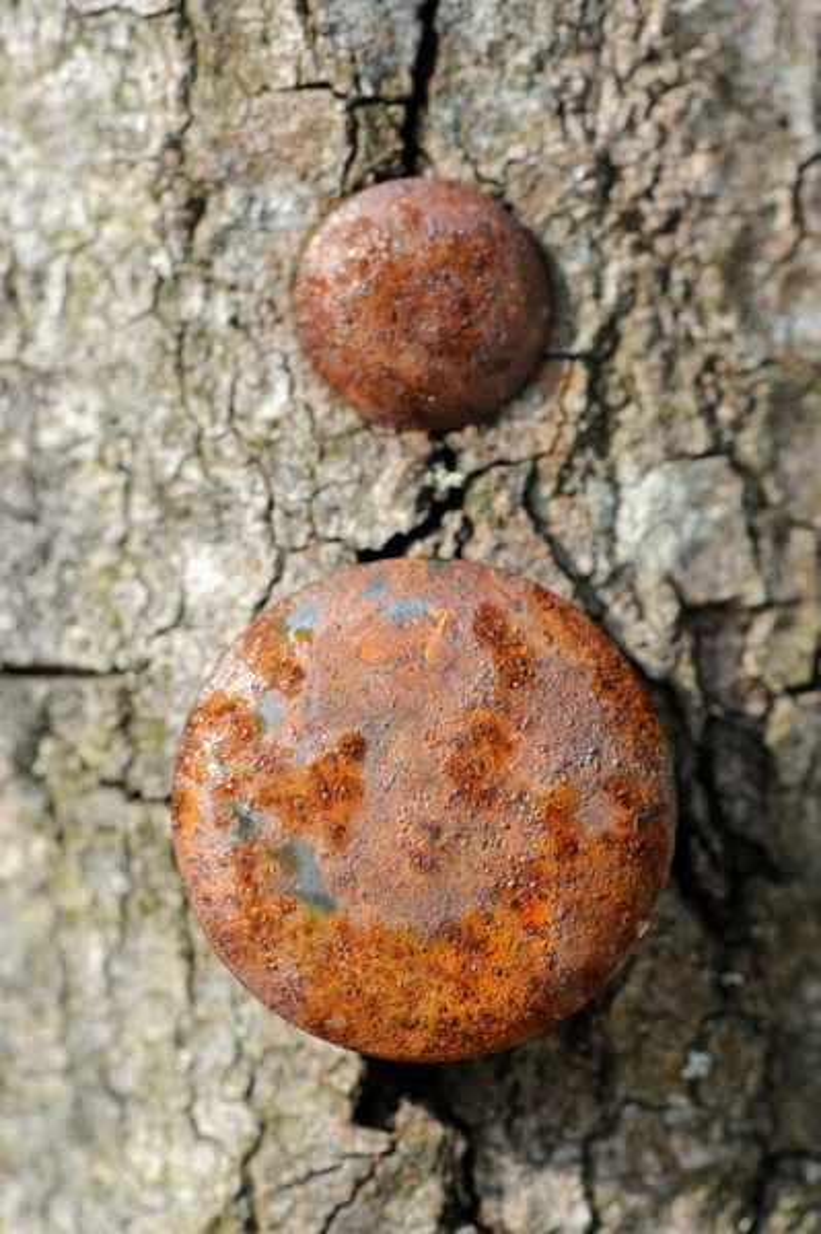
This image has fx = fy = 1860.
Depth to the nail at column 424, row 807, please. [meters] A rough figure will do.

0.08 m

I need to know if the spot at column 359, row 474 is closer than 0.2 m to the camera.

Yep

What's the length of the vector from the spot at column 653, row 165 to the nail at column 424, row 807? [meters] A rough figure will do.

0.03 m

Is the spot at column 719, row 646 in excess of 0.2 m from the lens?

Nope

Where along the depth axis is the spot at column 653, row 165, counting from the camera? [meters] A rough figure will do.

0.09 m

